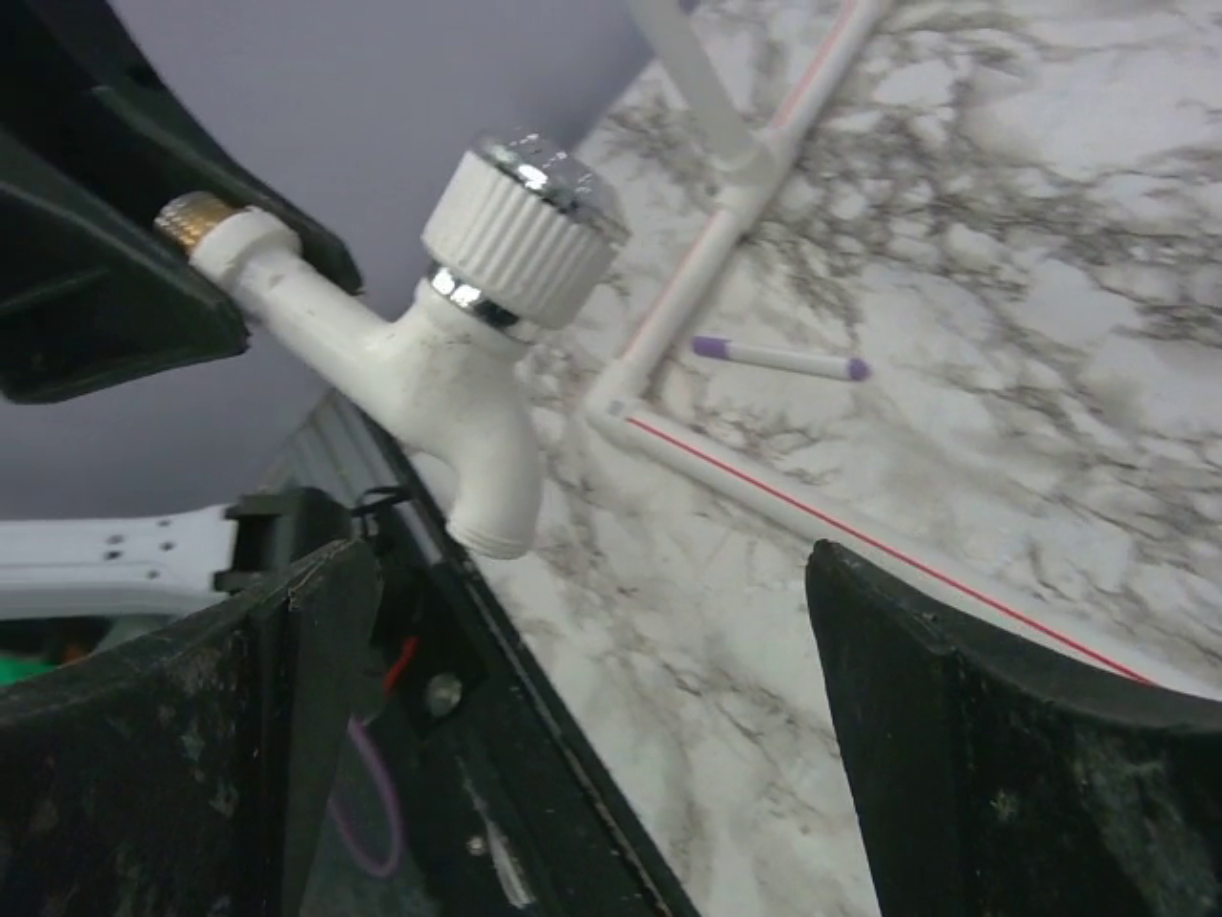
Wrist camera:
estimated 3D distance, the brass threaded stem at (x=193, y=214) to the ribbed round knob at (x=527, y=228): 8.1 centimeters
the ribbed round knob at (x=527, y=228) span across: 3.5 centimeters
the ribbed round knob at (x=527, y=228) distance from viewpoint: 14.3 centimeters
